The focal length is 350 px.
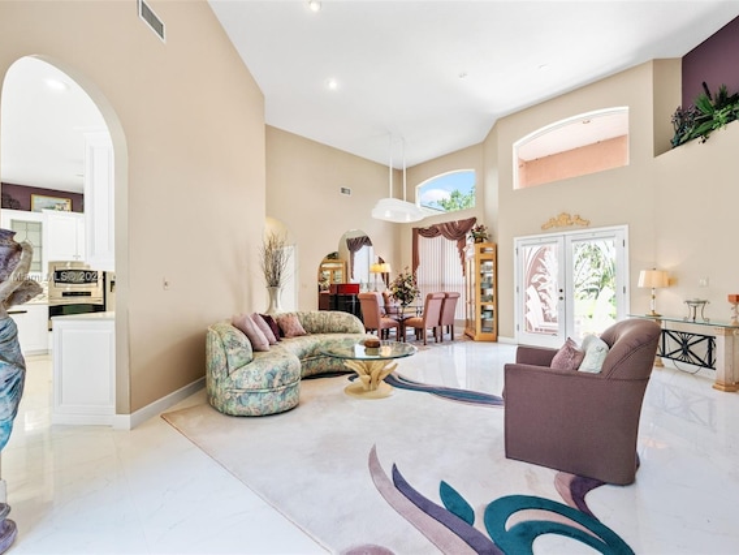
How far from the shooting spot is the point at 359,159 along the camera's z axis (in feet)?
29.9

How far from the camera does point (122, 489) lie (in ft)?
6.83

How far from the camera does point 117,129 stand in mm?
2912

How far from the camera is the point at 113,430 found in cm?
291

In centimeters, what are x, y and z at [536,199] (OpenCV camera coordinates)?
(307, -143, 673)

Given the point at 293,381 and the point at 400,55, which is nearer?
the point at 293,381

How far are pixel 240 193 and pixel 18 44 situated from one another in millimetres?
3079

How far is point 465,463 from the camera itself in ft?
8.12

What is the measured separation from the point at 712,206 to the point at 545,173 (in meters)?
3.12

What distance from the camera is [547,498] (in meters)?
2.09

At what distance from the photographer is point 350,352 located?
13.3 ft

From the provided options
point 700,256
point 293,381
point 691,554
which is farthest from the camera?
point 700,256

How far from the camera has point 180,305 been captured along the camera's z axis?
367 cm

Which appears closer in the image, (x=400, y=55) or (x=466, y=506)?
(x=466, y=506)

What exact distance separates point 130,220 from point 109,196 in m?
0.53

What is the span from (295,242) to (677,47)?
6789mm

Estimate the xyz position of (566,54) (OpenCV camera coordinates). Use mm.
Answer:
(2805, -3198, 5223)

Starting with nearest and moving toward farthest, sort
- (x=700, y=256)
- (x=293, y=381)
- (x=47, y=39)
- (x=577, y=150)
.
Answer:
1. (x=47, y=39)
2. (x=293, y=381)
3. (x=700, y=256)
4. (x=577, y=150)

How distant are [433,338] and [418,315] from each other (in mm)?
611

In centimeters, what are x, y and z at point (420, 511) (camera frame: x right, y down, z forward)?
(27, 126, 194)

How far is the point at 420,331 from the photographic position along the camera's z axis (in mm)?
7633

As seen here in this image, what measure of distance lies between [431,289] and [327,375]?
550cm
